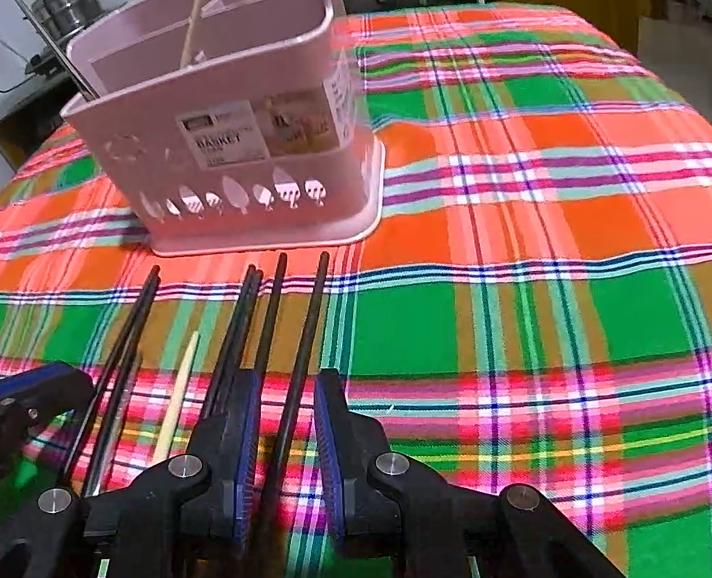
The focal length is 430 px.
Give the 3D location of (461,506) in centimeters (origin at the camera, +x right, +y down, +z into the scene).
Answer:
(2.1, 4.0, 7.2)

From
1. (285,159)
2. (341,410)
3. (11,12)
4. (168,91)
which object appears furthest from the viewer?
(11,12)

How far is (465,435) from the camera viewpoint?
148 mm

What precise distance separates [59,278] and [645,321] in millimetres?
350

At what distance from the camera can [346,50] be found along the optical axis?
0.195 m

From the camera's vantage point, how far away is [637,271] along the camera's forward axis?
168mm

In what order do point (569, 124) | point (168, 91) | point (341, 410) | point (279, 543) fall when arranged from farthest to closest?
point (569, 124) > point (168, 91) > point (279, 543) > point (341, 410)

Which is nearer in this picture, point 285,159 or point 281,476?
point 281,476

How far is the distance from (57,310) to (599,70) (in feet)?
1.463

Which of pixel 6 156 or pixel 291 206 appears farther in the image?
pixel 6 156

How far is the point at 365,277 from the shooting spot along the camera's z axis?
0.204 m

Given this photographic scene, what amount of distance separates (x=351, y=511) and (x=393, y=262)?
14.6 centimetres

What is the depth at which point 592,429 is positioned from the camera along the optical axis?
0.136 metres

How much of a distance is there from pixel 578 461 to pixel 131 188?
0.252 metres

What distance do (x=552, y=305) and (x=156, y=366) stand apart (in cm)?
18.7

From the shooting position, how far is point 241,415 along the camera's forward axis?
0.090 meters

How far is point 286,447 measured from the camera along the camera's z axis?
0.157m

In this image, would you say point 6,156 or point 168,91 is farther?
point 6,156

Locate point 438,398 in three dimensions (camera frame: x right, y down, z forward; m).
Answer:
(0.032, 0.042, 0.159)

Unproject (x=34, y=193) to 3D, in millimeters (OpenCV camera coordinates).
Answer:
(-334, -102, 349)

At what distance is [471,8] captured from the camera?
448 millimetres

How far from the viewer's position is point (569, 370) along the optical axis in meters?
0.153

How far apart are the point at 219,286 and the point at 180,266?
0.036 m
